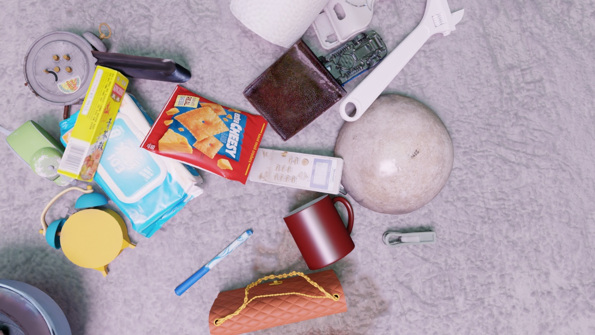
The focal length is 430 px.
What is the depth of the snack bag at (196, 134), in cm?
59.8
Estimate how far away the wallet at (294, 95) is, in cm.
60.4
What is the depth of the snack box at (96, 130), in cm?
55.5
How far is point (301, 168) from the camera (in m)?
0.607
